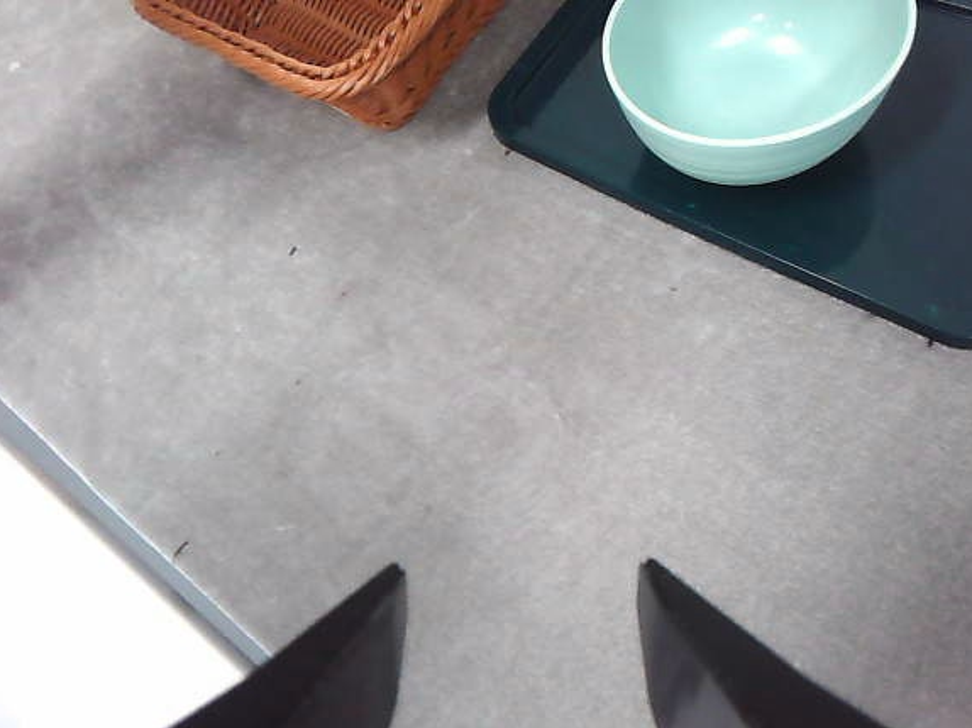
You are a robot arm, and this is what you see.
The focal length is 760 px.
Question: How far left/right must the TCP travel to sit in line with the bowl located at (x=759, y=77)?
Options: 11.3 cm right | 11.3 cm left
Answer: 11.3 cm right

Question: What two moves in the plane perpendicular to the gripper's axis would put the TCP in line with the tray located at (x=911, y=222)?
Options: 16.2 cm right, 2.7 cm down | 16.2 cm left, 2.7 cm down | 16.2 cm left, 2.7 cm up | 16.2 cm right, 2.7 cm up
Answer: 16.2 cm right, 2.7 cm up

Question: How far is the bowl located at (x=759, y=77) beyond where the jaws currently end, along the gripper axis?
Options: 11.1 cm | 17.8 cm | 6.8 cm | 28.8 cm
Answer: 28.8 cm

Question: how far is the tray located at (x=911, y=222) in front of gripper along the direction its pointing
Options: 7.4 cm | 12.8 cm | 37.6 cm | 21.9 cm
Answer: 21.9 cm

